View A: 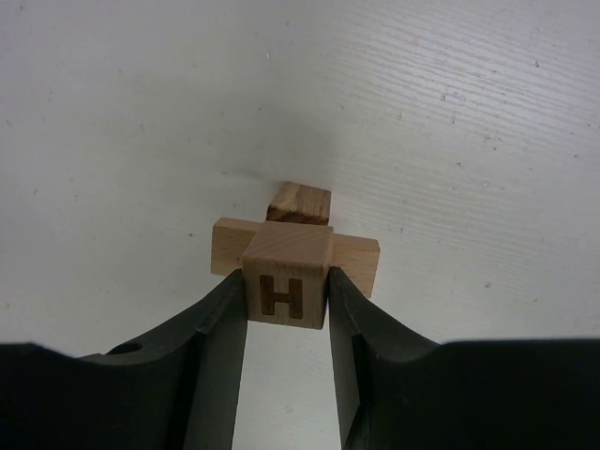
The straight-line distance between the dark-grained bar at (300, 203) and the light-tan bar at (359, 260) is 4.3 cm.
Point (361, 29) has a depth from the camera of 19.8 cm.
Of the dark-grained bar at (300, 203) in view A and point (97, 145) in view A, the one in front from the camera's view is the dark-grained bar at (300, 203) in view A.
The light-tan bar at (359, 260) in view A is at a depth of 16.2 cm.
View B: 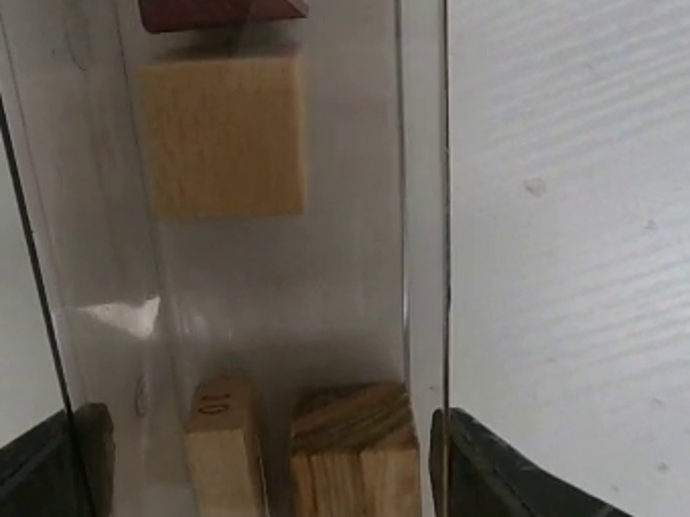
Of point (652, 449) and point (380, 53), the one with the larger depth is point (652, 449).
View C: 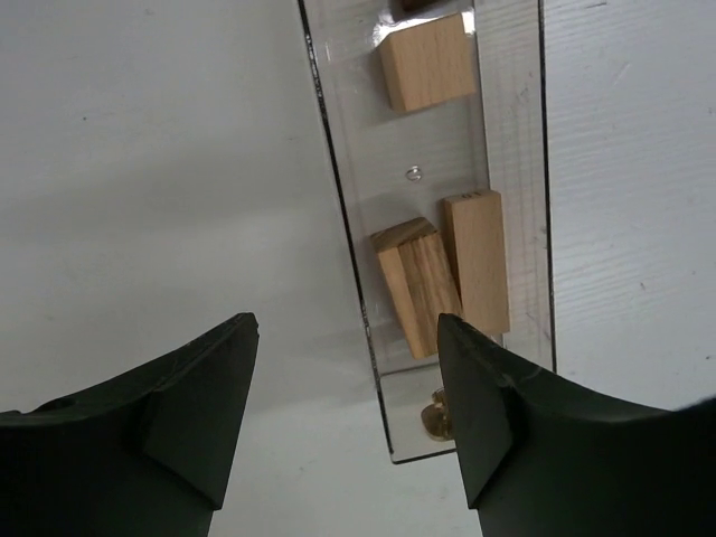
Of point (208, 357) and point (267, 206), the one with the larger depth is point (267, 206).
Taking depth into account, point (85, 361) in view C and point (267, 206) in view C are 13.2 cm apart.
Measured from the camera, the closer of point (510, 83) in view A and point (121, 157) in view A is point (510, 83) in view A.
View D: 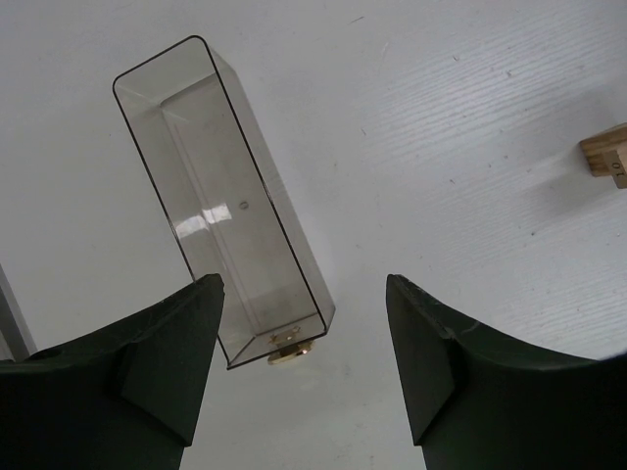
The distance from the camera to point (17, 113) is 35.1 cm.
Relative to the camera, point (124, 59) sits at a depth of 33.0 cm.
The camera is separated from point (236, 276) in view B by 18.5 cm.
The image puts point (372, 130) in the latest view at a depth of 30.4 cm.
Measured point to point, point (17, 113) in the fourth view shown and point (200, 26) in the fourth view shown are 19.3 cm apart.
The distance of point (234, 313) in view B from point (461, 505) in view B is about 8.4 cm.
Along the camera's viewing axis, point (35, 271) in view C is 21.4 cm out.
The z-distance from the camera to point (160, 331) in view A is 8.6 cm.
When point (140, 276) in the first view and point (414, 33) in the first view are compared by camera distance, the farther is point (140, 276) in the first view.
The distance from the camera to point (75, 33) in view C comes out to 18.2 cm.
